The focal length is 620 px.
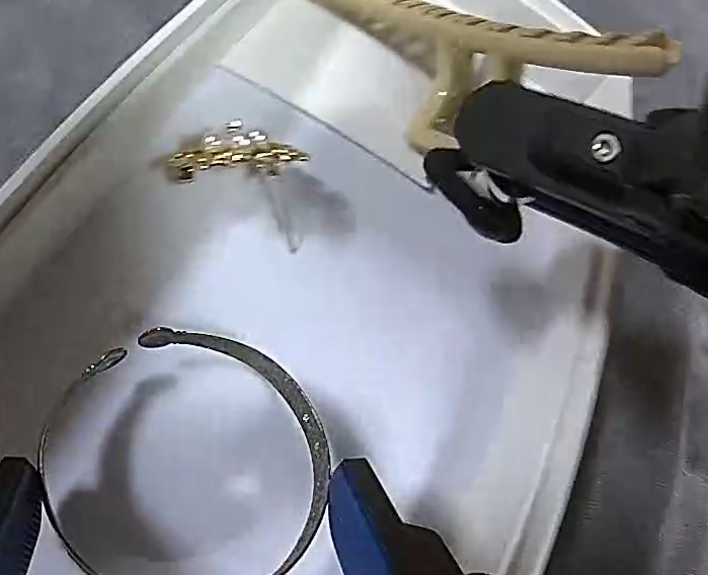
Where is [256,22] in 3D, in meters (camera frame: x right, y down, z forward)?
(-0.029, -0.089, 0.196)

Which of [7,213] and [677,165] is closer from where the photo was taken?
[677,165]

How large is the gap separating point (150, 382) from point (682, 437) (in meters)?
0.19

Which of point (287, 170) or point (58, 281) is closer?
point (58, 281)

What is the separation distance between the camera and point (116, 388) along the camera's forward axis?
135 mm

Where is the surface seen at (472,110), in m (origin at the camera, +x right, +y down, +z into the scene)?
(0.026, -0.037, 0.127)

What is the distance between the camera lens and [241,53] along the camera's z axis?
0.620 feet

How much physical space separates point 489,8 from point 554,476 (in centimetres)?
18.6

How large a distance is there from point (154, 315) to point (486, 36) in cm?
12.5

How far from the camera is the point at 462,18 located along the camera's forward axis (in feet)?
0.59

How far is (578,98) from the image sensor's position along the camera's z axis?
25.0 cm

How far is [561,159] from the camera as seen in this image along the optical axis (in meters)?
0.11

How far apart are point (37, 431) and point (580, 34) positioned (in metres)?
0.17

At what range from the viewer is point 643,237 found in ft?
0.39

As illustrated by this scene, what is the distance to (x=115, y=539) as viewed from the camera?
0.399 ft

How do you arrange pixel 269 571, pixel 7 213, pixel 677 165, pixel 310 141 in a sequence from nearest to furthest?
1. pixel 677 165
2. pixel 7 213
3. pixel 269 571
4. pixel 310 141

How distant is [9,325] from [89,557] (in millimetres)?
57

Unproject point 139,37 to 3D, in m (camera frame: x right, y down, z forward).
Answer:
(-0.071, -0.089, 0.197)

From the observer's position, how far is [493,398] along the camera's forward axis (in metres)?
0.17

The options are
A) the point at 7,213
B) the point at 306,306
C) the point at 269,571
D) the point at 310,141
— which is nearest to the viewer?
the point at 7,213

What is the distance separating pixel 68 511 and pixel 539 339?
0.14 meters

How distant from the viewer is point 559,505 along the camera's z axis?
0.425 ft

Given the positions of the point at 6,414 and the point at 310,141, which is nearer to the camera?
the point at 6,414
